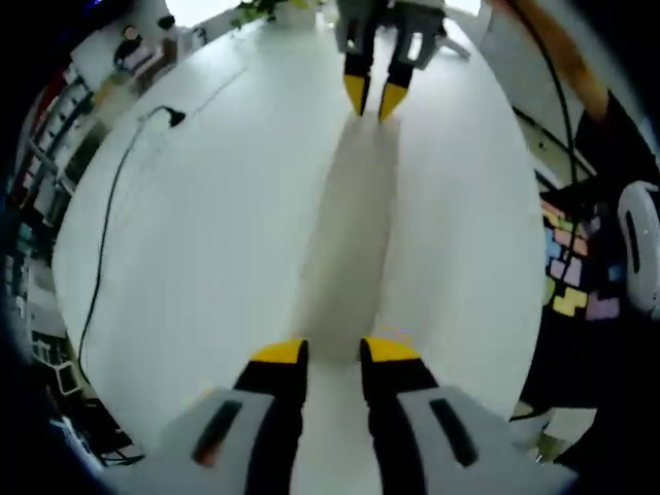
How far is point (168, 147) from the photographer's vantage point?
0.246m

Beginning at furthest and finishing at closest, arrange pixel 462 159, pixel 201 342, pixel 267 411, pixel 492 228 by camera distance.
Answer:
pixel 462 159, pixel 492 228, pixel 201 342, pixel 267 411

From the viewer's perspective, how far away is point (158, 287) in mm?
168

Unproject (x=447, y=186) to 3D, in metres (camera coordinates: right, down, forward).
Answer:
(0.111, -0.058, 0.192)

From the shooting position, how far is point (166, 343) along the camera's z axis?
147 mm

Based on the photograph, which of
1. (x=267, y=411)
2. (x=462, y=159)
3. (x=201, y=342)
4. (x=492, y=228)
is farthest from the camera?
(x=462, y=159)

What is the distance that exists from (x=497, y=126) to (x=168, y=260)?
18.96 inches

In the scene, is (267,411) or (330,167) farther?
(330,167)

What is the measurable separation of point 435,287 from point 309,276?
0.333 feet

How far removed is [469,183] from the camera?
193mm

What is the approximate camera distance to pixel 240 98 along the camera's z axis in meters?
0.272

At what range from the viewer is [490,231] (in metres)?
0.173

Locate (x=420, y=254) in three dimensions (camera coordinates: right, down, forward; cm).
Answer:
(6.9, 0.9, 16.9)

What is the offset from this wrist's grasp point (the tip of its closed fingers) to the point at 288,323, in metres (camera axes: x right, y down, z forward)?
(-0.035, 0.011, 0.031)

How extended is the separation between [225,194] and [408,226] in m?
0.184

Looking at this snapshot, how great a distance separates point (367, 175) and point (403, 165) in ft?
0.141

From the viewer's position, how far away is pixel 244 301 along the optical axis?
162 millimetres

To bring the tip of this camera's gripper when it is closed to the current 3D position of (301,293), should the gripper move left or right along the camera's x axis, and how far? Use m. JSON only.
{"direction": "left", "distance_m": 0.025}

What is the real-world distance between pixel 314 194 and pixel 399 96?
12.7cm

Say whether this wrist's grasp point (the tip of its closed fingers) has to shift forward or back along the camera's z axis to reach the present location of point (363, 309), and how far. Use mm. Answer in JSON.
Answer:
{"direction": "forward", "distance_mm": 31}

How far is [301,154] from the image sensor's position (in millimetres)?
212

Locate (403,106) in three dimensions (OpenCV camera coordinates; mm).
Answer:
(91, -185, 240)

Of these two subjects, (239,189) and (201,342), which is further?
(239,189)

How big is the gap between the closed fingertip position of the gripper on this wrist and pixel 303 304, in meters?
0.041

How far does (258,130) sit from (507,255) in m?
0.318

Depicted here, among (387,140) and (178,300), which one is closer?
(178,300)

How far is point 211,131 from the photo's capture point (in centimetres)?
24.4
